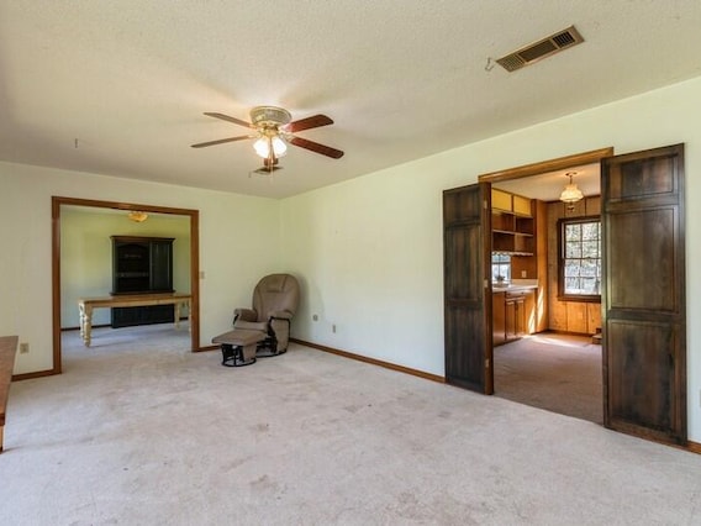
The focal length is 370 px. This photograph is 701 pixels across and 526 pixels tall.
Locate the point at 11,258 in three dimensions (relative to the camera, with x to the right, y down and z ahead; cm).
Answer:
(-377, -5, 401)

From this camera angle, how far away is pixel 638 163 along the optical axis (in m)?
2.69

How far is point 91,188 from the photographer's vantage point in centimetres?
448

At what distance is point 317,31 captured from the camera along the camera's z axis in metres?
1.87

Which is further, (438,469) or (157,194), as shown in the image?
(157,194)

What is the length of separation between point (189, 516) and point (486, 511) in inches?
57.9

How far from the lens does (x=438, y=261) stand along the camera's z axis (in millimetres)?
4030

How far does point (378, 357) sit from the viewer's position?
4.67m

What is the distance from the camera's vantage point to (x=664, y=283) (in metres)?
2.61

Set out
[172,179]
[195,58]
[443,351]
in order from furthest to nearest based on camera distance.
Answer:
1. [172,179]
2. [443,351]
3. [195,58]

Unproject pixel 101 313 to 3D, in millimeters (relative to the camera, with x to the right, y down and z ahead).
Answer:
(-5243, 1052, 7664)

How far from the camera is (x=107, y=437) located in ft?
8.57

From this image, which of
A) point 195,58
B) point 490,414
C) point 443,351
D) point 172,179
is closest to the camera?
point 195,58

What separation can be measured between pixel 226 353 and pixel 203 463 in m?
2.43

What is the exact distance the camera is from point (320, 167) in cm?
439

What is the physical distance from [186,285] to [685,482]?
879 cm

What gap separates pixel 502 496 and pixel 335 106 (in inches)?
104

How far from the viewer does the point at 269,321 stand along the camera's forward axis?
5157 mm

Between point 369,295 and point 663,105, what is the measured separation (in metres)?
3.24

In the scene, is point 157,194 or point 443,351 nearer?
point 443,351

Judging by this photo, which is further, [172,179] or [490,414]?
[172,179]

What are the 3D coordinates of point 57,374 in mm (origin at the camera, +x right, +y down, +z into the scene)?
(-3373, 1284, 4164)

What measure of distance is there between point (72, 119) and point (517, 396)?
175 inches
